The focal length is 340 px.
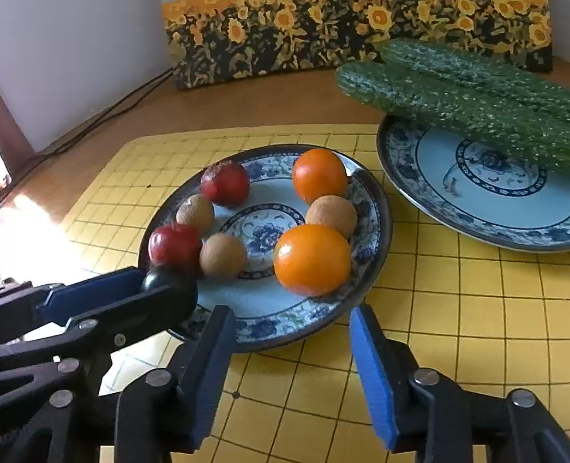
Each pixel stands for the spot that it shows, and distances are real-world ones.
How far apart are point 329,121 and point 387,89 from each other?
0.278 ft

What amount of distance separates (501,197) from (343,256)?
111mm

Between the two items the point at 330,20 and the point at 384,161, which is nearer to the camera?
the point at 384,161

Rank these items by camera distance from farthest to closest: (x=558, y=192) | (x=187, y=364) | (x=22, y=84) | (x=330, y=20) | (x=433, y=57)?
(x=22, y=84), (x=330, y=20), (x=433, y=57), (x=558, y=192), (x=187, y=364)

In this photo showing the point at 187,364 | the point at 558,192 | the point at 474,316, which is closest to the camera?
the point at 187,364

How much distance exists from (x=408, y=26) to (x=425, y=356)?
34.1cm

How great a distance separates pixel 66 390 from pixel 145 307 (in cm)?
6.0

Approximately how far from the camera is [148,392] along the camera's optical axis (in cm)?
6.9

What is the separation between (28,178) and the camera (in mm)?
397

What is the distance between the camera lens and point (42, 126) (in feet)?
1.437

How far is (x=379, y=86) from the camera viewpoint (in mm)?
201

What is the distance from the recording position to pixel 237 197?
0.207 meters

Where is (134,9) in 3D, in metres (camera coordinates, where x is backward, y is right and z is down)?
(-0.395, -0.235, -0.339)

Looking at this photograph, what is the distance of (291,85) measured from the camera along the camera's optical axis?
347mm

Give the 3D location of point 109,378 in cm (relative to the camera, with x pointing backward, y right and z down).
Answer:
(-15.6, -9.8, 8.2)

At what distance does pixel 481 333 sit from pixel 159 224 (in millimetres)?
195

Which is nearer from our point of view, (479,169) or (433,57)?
(479,169)

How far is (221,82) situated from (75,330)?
1.249ft

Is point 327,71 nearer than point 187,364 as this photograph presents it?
No

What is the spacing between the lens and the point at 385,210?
169 millimetres

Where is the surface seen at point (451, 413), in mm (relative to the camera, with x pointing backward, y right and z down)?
(-61, 37, 41)

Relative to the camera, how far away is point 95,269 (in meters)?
0.216

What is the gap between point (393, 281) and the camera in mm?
160
